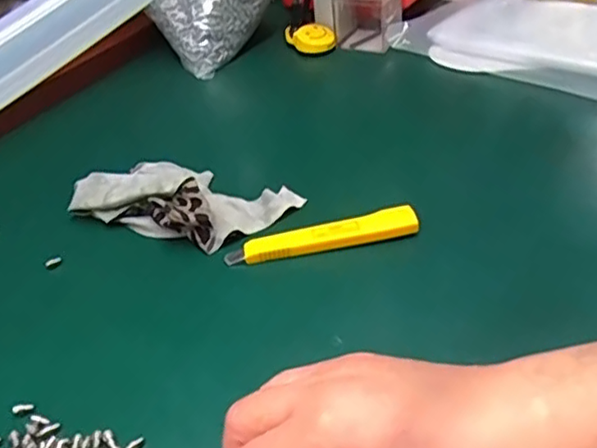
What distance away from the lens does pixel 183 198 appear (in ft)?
1.42

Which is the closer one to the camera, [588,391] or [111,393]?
[588,391]

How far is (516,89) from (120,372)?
16.70 inches

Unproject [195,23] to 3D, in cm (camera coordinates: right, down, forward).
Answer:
(-10.7, -20.9, 65.0)

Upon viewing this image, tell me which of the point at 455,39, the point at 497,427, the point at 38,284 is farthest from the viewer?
the point at 455,39

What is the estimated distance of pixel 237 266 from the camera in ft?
1.33

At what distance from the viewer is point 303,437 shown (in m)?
0.23

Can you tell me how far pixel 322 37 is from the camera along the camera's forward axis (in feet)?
2.18

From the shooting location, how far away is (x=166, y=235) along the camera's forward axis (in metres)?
0.44

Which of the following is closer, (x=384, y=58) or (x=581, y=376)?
(x=581, y=376)

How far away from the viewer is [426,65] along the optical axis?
61.8cm

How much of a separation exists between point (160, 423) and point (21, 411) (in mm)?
76

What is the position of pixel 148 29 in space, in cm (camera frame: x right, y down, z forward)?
(-16.6, -21.4, 68.8)

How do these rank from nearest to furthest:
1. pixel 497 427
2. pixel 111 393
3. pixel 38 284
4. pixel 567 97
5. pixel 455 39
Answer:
pixel 497 427
pixel 111 393
pixel 38 284
pixel 567 97
pixel 455 39

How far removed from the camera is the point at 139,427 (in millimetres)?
314

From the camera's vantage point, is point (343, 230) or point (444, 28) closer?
point (343, 230)

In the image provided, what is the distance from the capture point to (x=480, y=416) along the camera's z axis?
0.23 m

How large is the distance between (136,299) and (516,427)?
0.24 metres

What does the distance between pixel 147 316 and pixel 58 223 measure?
0.14m

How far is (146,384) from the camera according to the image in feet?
1.11

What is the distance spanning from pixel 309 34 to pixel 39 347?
0.44 m

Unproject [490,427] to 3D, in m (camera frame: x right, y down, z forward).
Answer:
(0.069, 0.072, 0.223)

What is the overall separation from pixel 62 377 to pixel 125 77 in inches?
17.58
